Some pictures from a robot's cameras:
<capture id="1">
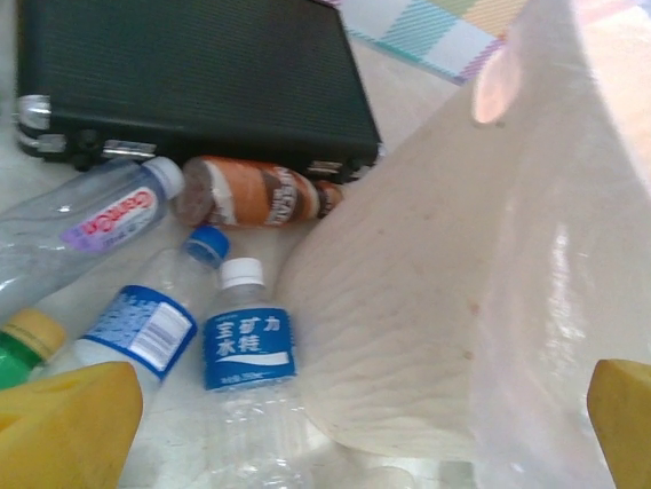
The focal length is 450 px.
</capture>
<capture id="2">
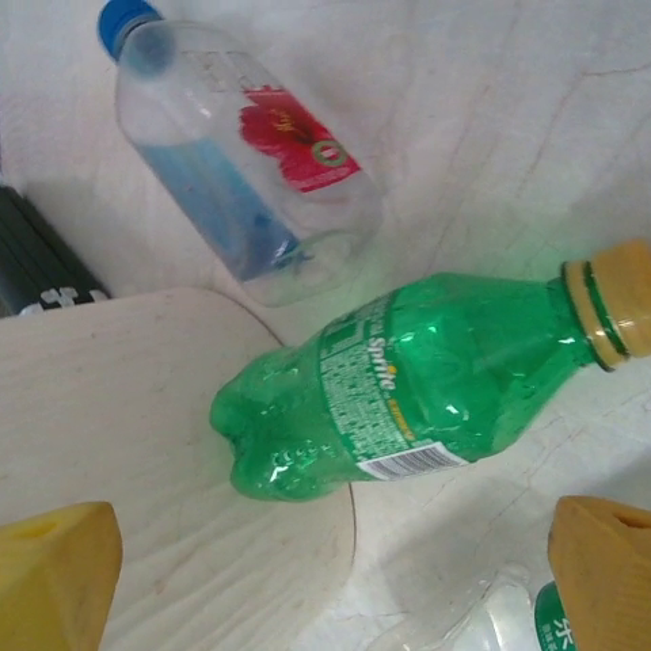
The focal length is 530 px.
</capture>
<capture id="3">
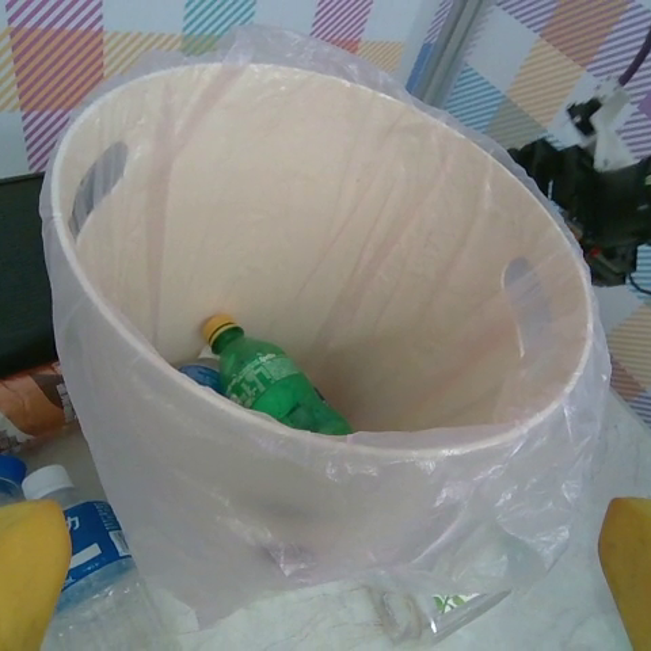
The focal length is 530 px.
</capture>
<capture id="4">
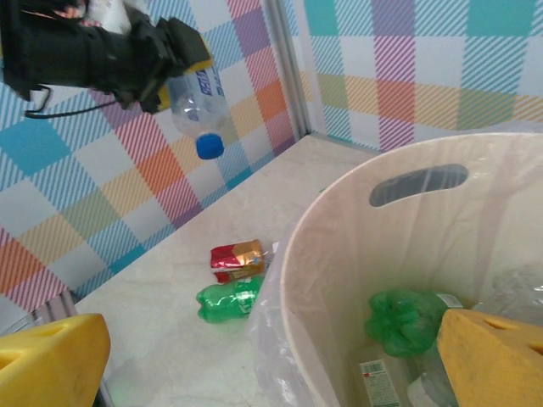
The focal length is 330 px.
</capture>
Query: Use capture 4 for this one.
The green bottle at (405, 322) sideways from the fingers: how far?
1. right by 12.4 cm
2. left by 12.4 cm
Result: 1
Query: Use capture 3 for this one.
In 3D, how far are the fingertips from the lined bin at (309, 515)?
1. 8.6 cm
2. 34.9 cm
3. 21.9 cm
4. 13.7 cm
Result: 1
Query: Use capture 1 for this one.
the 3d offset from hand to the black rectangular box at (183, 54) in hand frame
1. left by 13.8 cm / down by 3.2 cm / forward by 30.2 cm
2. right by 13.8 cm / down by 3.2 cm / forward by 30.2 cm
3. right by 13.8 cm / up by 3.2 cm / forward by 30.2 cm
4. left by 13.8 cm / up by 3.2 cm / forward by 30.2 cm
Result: 4
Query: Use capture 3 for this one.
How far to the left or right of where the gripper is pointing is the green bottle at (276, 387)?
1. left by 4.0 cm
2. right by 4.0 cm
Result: 1
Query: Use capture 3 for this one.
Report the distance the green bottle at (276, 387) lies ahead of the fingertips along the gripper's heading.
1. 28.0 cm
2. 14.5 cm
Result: 1
